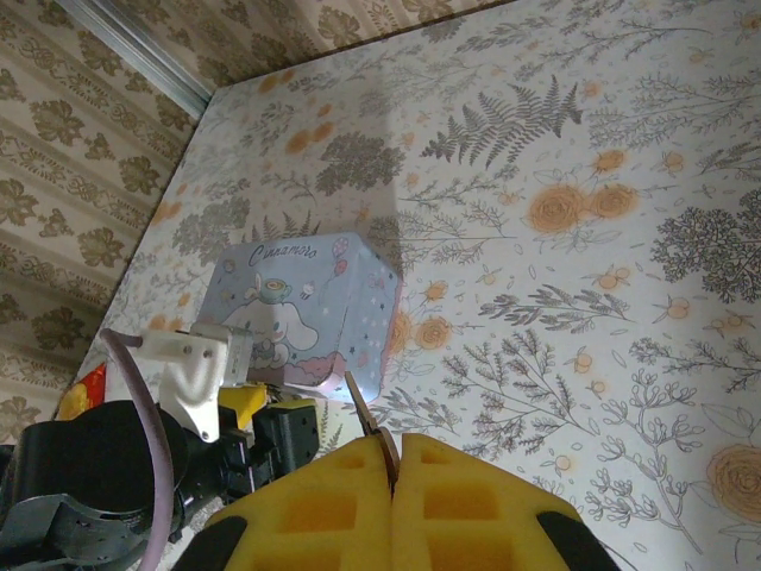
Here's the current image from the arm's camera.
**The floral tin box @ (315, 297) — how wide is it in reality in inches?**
Maybe 4.8 in.

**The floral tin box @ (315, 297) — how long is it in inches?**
Probably 6.8 in.

